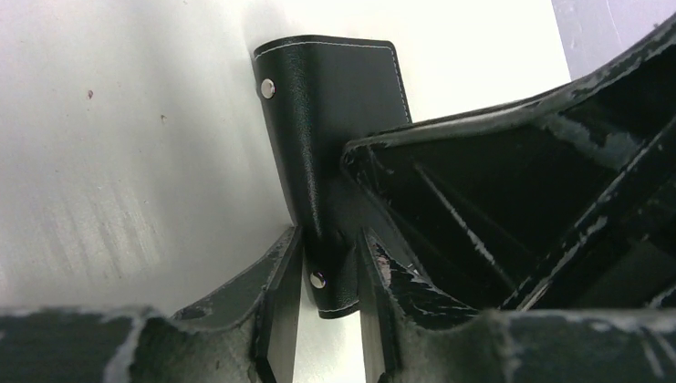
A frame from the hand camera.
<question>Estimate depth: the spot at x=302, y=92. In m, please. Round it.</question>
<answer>0.14 m</answer>
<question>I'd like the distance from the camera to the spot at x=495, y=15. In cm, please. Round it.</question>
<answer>32 cm</answer>
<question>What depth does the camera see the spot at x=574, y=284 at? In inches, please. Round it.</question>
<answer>3 in</answer>
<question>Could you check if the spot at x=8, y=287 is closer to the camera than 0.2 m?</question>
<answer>yes</answer>
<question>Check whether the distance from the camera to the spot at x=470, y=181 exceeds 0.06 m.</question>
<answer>yes</answer>
